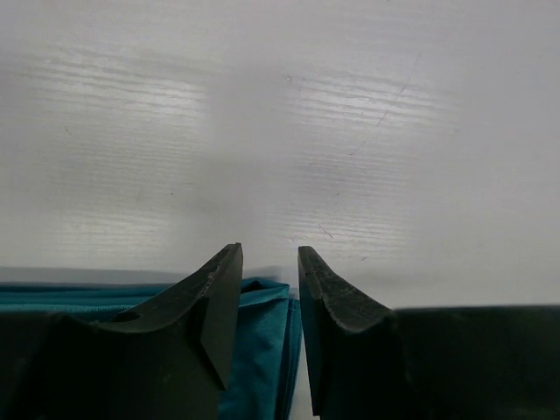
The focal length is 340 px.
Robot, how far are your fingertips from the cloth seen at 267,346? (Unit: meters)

Looks like 0.115 meters.

